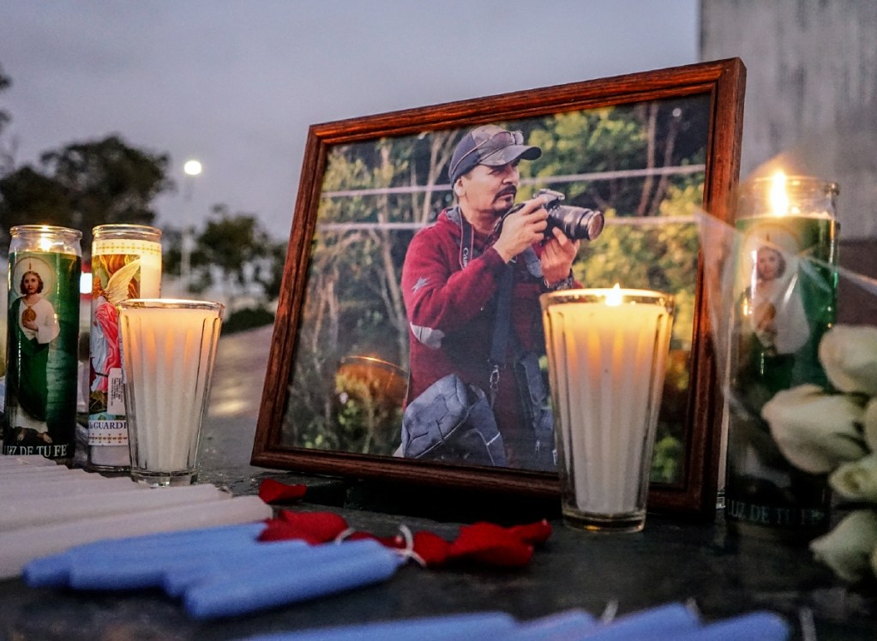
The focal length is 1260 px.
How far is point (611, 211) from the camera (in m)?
0.75
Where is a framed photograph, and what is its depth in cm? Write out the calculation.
Position in the image: (448, 332)
Opposite edges: (255, 438), (739, 122)
Apparent span = sqrt((739 - 255)^2 + (438 - 122)^2) = 578 px
Physical span ≈ 36.0 cm
Distance = focal length * physical span / apparent span = 1260 * 36.0 / 578 = 78.5 cm
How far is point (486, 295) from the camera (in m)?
0.77
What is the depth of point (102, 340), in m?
0.81
